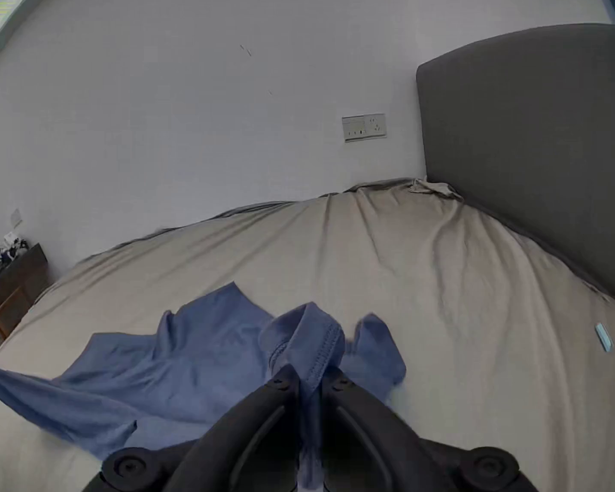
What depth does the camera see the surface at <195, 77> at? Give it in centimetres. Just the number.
75.7
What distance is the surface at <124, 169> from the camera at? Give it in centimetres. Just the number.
87.5
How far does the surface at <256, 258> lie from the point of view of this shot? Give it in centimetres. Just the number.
59.2
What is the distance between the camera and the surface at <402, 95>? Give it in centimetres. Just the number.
83.9
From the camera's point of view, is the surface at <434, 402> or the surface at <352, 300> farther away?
surface at <352, 300>
